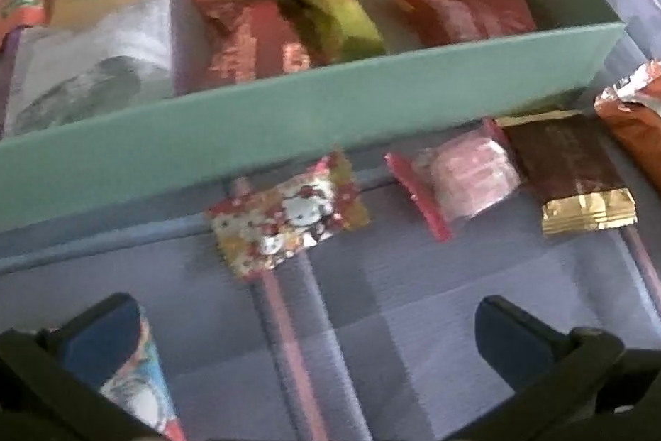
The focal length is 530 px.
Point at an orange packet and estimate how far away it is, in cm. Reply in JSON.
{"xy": [660, 142], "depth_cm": 21.6}
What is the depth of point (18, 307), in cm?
18.3
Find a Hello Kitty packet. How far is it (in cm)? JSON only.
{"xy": [289, 212], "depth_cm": 19.9}
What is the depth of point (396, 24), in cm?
26.4
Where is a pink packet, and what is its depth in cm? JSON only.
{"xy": [462, 174], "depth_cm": 20.9}
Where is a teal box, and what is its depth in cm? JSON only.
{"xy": [157, 148], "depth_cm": 18.3}
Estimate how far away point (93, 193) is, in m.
0.19
